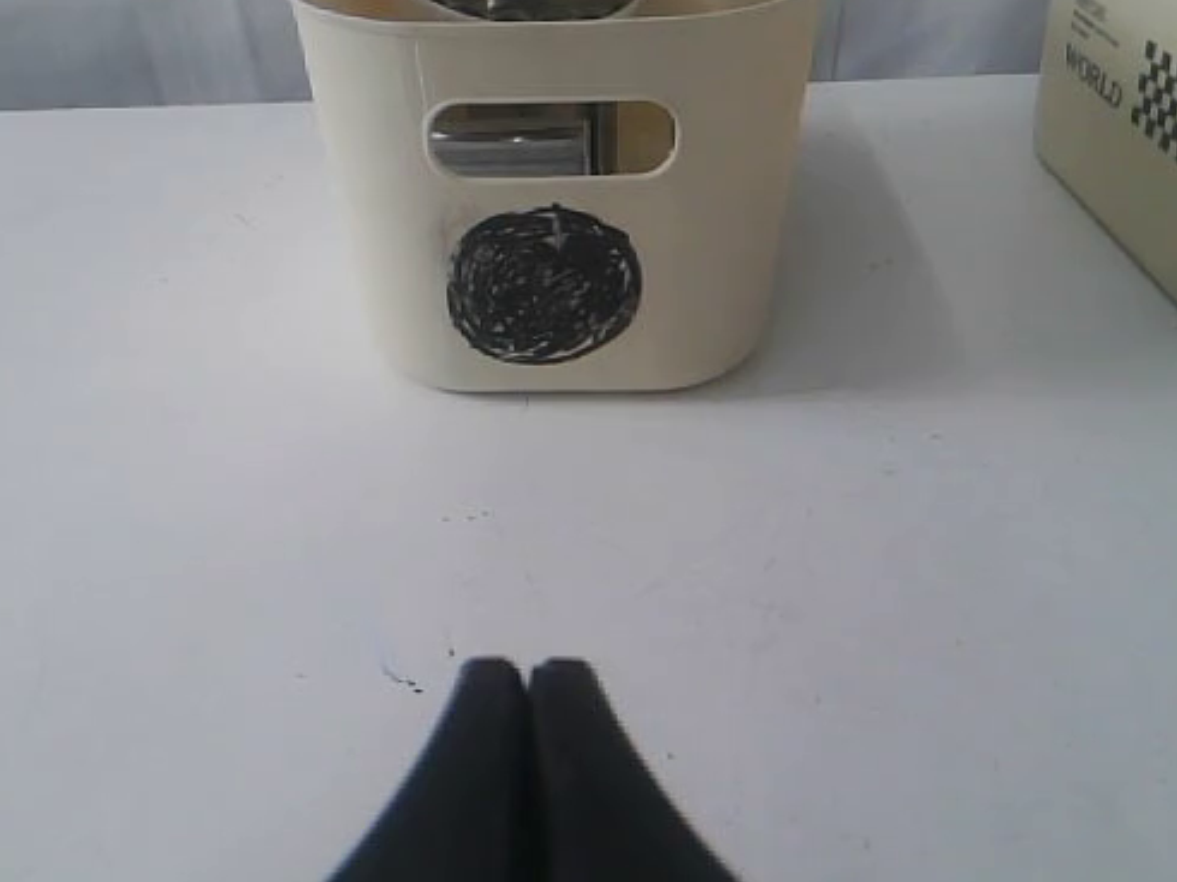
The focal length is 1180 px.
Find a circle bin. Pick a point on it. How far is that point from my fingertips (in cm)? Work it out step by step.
Where the fingertips would meet: at (526, 745), depth ≈ 12.0 cm
Circle bin: at (618, 279), depth ≈ 40.5 cm
Forward = object depth − fingertip depth = 40.5 − 12.0 = 28.5 cm
Right of the fingertips ≈ 3.5 cm
Down from the fingertips ≈ -8.3 cm
Straight-line distance = √(forward² + right² + down²) = √(28.5² + 3.5² + (-8.3)²) = 29.9 cm
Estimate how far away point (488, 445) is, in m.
0.42
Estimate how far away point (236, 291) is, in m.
0.52
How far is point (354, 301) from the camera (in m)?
0.51
